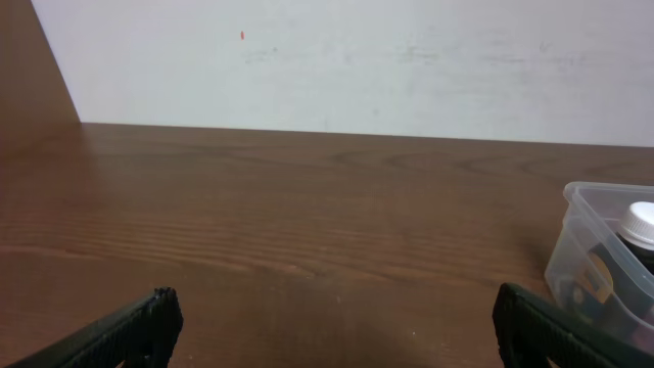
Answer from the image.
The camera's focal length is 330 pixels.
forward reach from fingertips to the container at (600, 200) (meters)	0.180
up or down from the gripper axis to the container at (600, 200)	down
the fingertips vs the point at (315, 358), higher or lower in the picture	higher
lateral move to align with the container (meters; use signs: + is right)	+0.235
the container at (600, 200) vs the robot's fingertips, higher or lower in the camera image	higher
